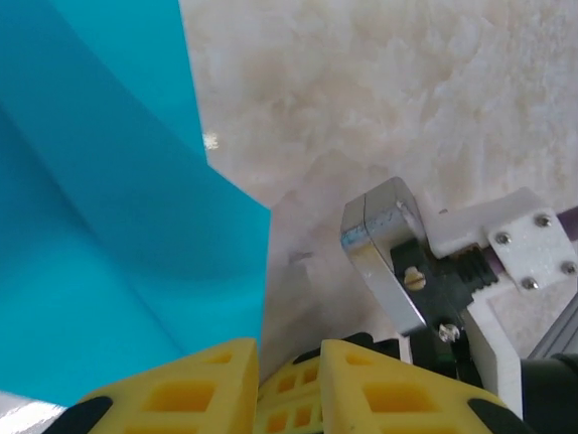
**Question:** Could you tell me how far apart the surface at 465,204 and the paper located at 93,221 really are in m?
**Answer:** 0.249 m

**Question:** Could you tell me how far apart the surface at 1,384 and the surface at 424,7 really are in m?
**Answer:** 0.266 m

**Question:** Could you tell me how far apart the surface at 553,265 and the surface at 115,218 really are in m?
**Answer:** 0.126 m

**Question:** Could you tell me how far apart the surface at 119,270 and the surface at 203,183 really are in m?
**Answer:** 0.043 m

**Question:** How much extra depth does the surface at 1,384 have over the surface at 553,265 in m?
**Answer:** 0.021 m

